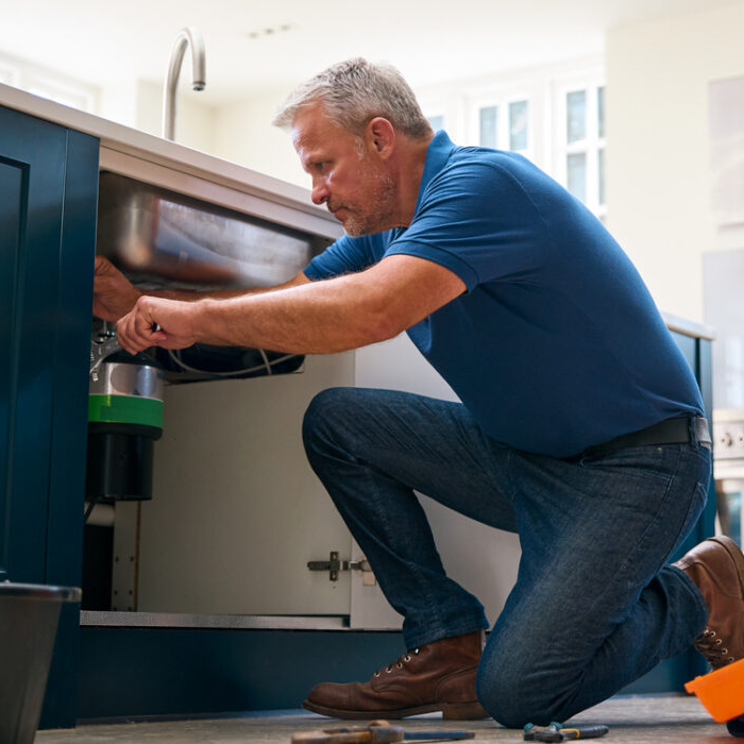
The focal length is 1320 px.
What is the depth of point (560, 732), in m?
1.655
